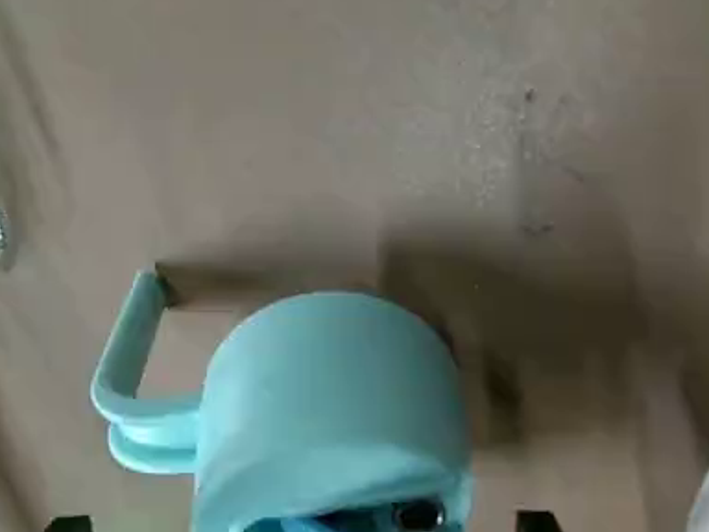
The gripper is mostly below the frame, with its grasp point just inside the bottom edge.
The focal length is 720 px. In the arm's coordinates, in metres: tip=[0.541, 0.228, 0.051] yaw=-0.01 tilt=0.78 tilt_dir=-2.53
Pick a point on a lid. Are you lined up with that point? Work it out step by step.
Lid: at (327, 449)
Going straight down, the gripper lands at: (310, 519)
Gap right in the picture ≈ 0.008 m
Gap up in the picture ≈ 0.027 m
Picture right, in the arm's axes = (cos(yaw), sin(yaw)) = (cos(-0.01), sin(-0.01)) = (1.000, -0.010)
Picture up, in the arm's axes = (-sin(yaw), cos(yaw)) = (0.010, 1.000)
Move = gap right * picture right + gap up * picture up = 0.008 * (1.000, -0.010) + 0.027 * (0.010, 1.000) = (0.008, 0.027) m
New position = tip + move = (0.541, 0.228) + (0.008, 0.027) = (0.549, 0.255) m
Distance to move = sqrt(0.008^2 + 0.027^2) = 0.028 m
Lined up (within 0.02 m)? 0.028 >= 0.02, so no
